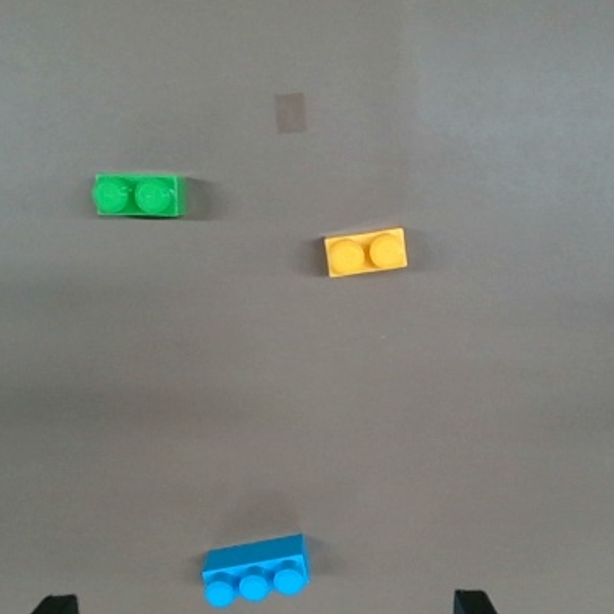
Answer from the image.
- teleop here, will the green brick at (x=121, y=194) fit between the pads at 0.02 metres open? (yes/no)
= No.
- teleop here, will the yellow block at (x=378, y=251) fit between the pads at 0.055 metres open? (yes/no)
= Yes.
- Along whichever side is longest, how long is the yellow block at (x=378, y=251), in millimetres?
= 59
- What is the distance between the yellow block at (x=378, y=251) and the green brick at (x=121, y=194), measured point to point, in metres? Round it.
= 0.20
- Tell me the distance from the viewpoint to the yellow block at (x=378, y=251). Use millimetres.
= 490
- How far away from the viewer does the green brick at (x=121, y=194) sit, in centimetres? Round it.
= 47
